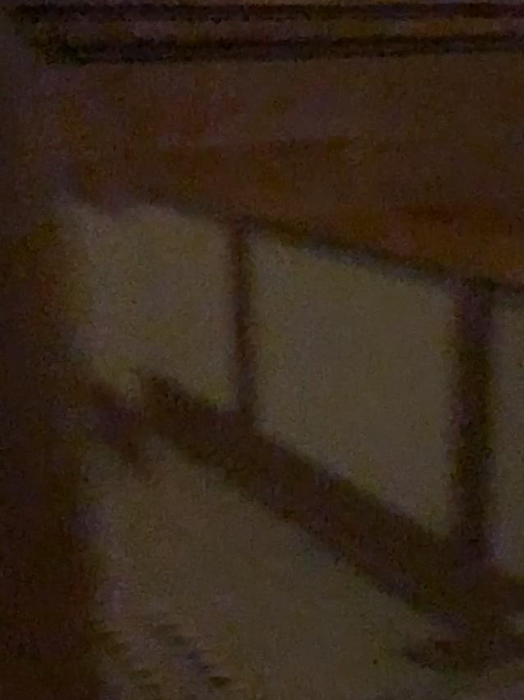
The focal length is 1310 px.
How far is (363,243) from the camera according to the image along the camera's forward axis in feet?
10.0

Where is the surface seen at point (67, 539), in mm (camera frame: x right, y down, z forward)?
(-71, 69, 480)

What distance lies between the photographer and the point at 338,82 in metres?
3.12

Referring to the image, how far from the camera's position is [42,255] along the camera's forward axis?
1.54 ft

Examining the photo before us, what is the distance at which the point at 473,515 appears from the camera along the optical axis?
2872mm

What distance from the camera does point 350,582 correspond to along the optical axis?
3377 mm

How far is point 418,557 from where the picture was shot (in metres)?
3.07

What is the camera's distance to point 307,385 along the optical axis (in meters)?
3.44

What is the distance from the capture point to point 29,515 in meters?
0.48

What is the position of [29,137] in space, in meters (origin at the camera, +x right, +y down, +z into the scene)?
(-0.08, -0.07, 0.46)

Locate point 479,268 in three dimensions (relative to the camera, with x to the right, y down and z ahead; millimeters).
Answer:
(450, -169, 2698)

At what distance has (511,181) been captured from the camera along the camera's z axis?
255cm
